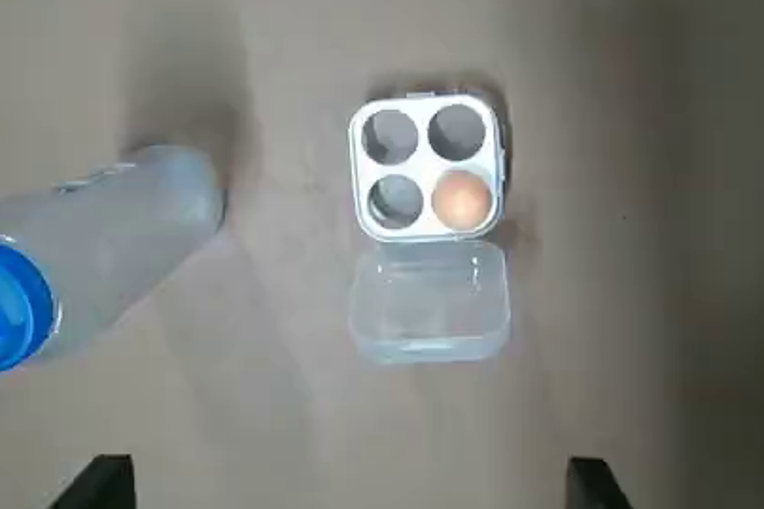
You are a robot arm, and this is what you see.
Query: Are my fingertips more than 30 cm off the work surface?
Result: Yes.
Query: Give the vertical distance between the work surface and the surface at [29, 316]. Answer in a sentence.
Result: It's 23.8 cm up.
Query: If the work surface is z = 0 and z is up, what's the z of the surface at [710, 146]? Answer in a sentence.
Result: It's 0.0 cm up.
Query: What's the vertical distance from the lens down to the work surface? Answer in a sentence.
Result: The camera is at 54.4 cm.
